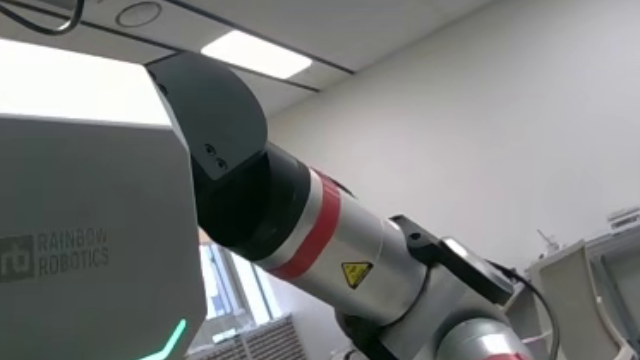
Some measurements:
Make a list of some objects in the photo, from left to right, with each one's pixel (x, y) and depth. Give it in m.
- round ceiling speaker: [141, 14]; 3.867 m
- rectangular ceiling light: [239, 48]; 4.678 m

